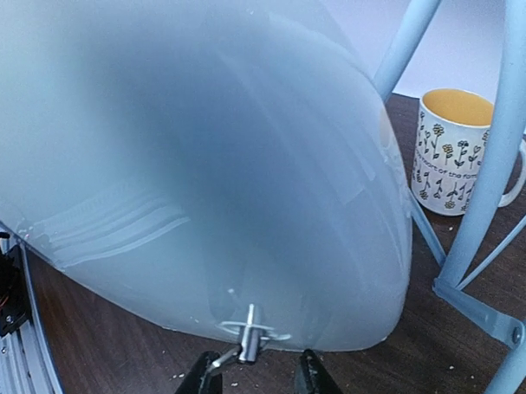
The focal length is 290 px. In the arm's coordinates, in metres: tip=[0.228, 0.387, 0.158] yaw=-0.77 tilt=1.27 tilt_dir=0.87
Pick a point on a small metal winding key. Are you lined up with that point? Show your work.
Small metal winding key: at (249, 332)
Where the gripper would land if it went straight down: (257, 363)
Gap right in the picture ~ 0.005 m (as if seen from straight overhead; perspective puts the point's pixel left of the landing spot)
Gap up in the picture ~ -0.001 m
Picture right, in the arm's axes = (cos(yaw), sin(yaw)) = (cos(-0.77), sin(-0.77)) = (0.718, -0.696)
Picture up, in the arm's axes = (-sin(yaw), cos(yaw)) = (0.696, 0.718)
Move = gap right * picture right + gap up * picture up = 0.005 * (0.718, -0.696) + (-0.001) * (0.696, 0.718) = (0.003, -0.004) m
Goal = tip + move = (0.228, 0.387) + (0.003, -0.004) = (0.231, 0.383) m
Distance to move = sqrt(0.003**2 + (-0.004)**2) = 0.005 m
Lined up (within 0.02 m)? 0.005 < 0.02, so yes
